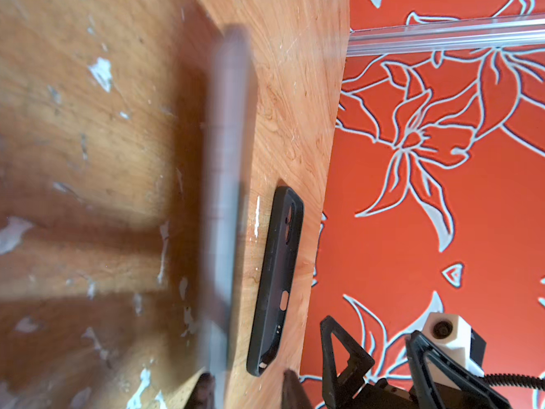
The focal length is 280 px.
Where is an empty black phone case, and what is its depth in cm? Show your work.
Location: (275, 281)
Opposite edges: (260, 374), (291, 188)
Span in the image = sqrt((291 - 260)^2 + (374 - 188)^2) = 189 px
Actual span: about 15.6 cm
Distance = focal length * actual span / span in the image = 280 * 15.6 / 189 = 23.1 cm
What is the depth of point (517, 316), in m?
0.491
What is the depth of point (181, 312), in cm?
12.2
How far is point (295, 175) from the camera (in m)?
0.294
